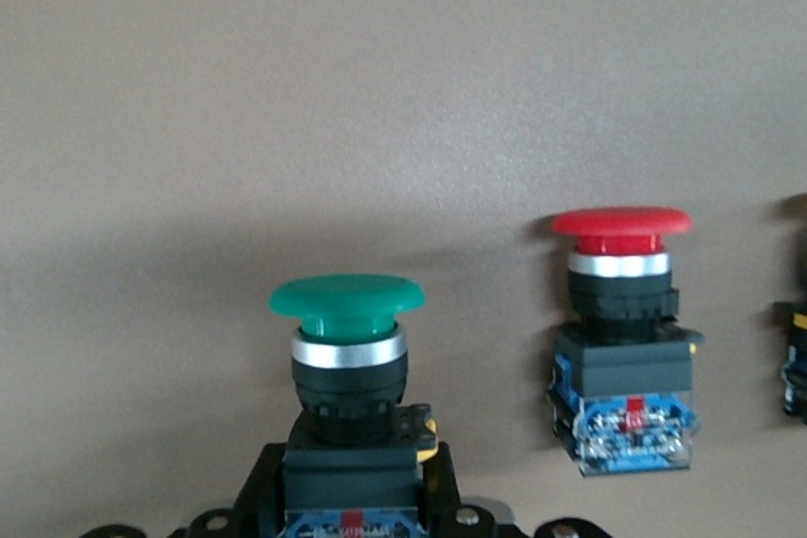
Q1. Tallying items from right to left across the image, does the red-capped button seen at (604, 230) get tallied before the green-capped button seen at (345, 309)?
A1. yes

Q2. If the red-capped button seen at (604, 230) were pushed directly toward the centre of the photo, which way would it move in the image, right or left?
A2. left

